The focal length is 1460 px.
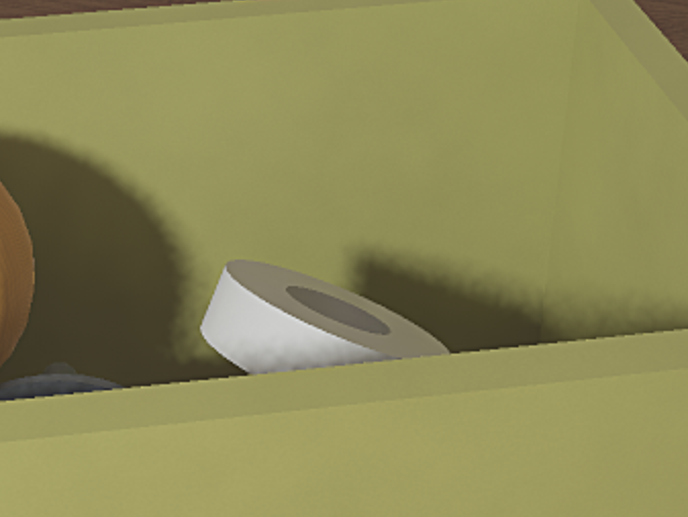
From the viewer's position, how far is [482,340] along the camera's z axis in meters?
0.533

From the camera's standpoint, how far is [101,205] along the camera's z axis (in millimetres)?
472

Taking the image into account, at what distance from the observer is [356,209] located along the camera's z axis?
0.492 metres

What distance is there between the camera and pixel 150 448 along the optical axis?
0.947ft

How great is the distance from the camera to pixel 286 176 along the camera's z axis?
0.480 m

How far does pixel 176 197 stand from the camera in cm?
47.6
